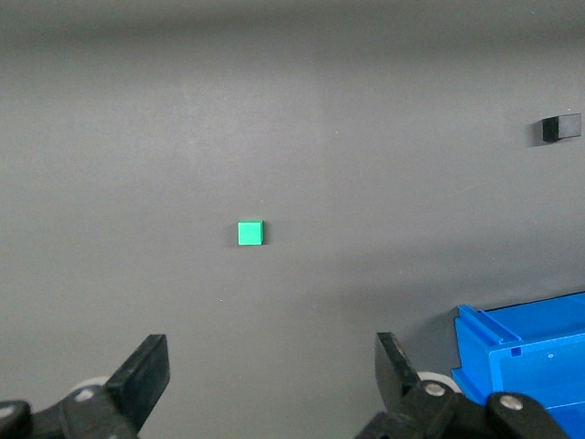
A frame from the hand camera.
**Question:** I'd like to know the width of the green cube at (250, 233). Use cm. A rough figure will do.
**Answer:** 4cm

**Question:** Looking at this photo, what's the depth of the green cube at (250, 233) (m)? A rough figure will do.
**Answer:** 0.57m

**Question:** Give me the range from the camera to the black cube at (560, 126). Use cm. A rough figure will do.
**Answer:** 56cm

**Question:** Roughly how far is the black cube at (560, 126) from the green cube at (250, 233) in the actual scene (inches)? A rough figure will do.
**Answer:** 20in

